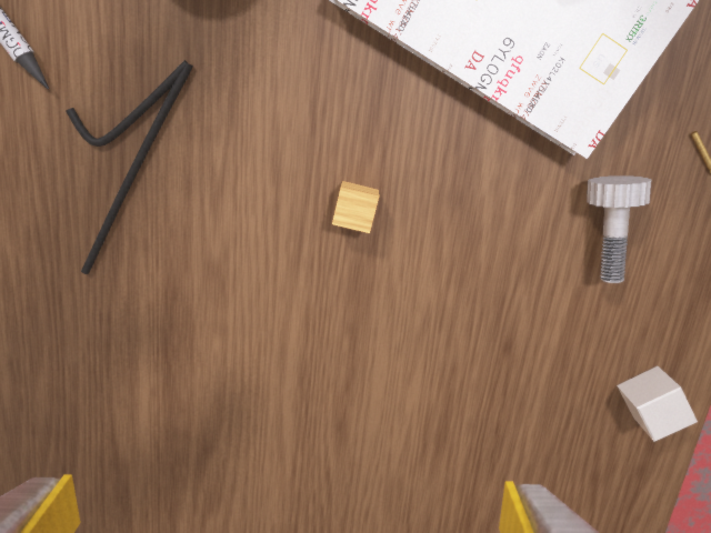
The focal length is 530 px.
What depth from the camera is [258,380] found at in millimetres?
428

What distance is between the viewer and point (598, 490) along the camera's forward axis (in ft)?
1.485

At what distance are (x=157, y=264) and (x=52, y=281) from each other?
8.4 cm

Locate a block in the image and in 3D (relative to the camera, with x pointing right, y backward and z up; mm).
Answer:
(356,207), at (0, -357, 40)

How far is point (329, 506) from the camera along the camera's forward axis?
1.521 feet

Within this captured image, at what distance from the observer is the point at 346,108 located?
36.4cm

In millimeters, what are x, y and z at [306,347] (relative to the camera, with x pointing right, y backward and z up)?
(-39, -418, -64)

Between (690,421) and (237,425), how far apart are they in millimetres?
351

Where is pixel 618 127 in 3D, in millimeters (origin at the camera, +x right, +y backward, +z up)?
(181, -364, 96)

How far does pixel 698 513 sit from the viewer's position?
1.593 m

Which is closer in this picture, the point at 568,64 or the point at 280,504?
the point at 568,64

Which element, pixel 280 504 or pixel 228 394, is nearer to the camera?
pixel 228 394

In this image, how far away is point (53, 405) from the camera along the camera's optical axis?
439 millimetres

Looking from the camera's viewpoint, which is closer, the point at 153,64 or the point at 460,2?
the point at 460,2

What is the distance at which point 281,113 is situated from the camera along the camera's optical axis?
0.366m

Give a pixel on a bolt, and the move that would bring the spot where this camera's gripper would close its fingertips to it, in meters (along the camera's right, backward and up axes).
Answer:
(617, 218), offset (0.188, -0.261, 0.075)

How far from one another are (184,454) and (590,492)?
1.143 feet

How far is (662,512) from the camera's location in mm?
458

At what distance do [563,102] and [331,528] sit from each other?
1.292ft
